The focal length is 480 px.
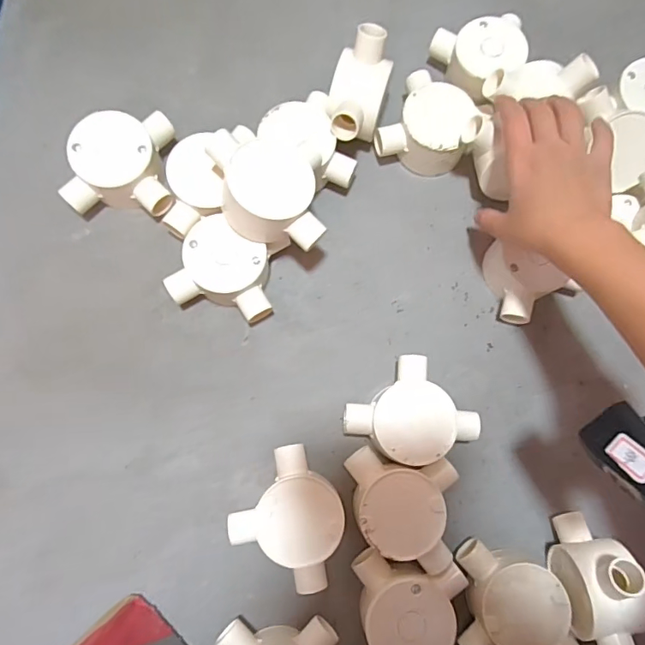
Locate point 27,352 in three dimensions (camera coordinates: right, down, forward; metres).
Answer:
(-0.239, 0.025, 0.398)

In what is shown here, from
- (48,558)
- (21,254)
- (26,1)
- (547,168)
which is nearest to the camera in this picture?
(547,168)

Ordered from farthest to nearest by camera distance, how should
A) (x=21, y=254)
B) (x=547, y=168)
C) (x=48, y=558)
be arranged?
(x=21, y=254)
(x=48, y=558)
(x=547, y=168)

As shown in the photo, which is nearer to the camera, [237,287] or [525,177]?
[525,177]

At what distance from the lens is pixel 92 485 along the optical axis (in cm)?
38.3

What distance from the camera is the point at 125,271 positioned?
410 mm

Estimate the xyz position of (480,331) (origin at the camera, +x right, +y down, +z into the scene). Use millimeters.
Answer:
(139, 9, 417)

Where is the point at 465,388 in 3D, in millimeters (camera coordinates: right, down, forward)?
(124, 57, 410)

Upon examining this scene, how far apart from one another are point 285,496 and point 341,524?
0.045 meters

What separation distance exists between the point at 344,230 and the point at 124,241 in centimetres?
18.8

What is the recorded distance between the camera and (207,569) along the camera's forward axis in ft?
1.211

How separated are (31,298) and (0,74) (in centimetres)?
20.4

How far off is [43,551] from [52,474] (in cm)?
5.7

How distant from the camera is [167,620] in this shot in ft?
1.171

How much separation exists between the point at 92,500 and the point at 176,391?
0.106 m

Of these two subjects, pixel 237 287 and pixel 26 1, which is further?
pixel 26 1

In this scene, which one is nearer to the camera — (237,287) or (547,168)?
(547,168)

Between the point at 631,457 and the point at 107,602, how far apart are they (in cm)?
37.0

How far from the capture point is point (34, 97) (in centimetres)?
43.9

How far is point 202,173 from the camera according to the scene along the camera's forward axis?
389 millimetres

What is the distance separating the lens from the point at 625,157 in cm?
40.5

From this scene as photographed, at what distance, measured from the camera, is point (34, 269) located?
0.410m

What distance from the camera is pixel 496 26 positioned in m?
0.429
